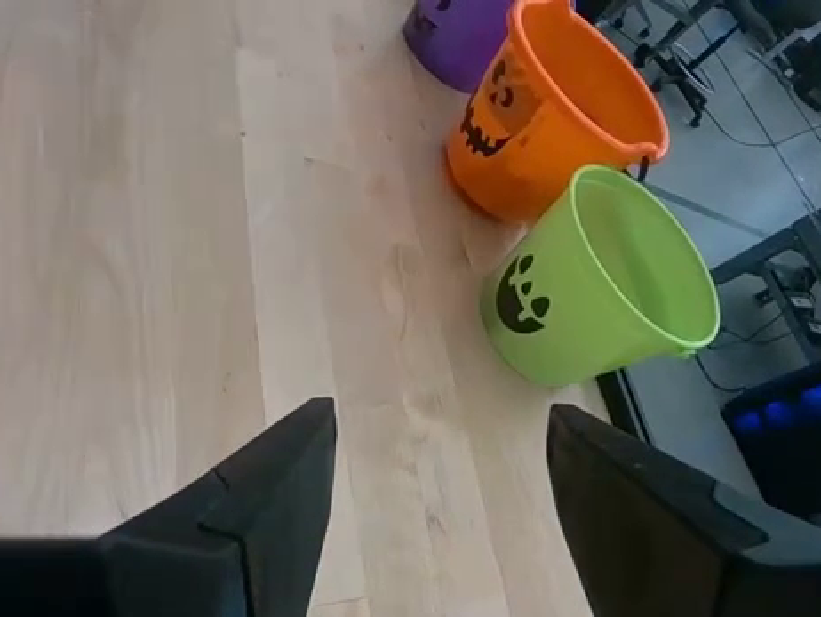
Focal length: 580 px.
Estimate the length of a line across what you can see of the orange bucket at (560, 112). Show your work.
Actual size ≈ 17.6 cm
Opposite edges: (447, 148), (628, 60)
Apparent size = √((628 - 447)² + (148 - 60)²) = 201 px
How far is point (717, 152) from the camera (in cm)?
376.6
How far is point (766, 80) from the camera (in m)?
4.635
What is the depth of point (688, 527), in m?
0.064
